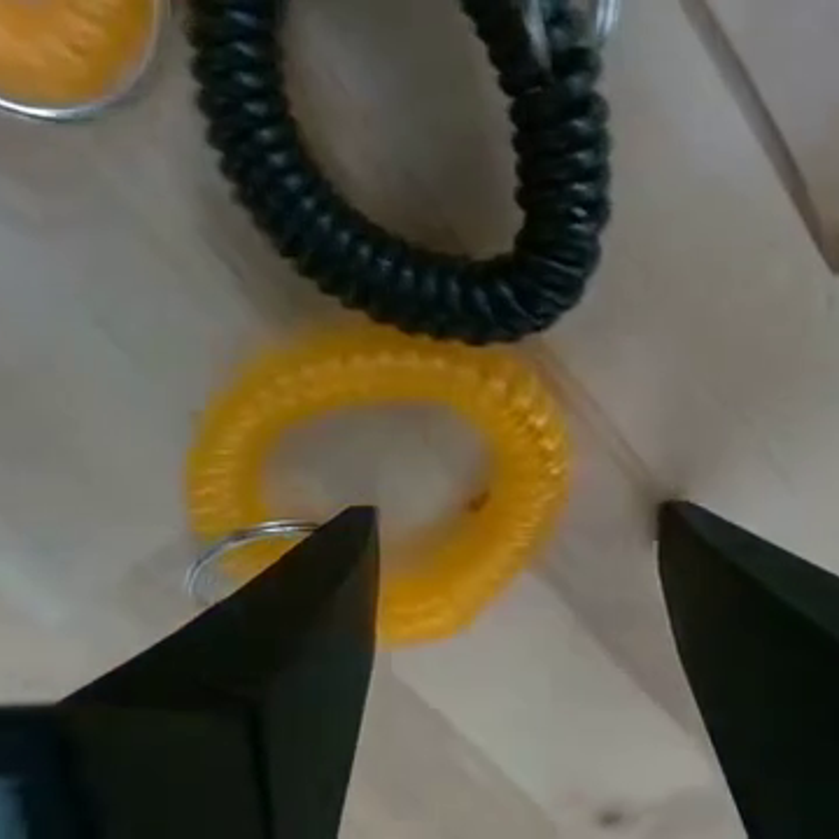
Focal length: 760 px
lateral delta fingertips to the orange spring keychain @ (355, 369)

left 24 mm

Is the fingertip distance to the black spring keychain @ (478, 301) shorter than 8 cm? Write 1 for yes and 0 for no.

1

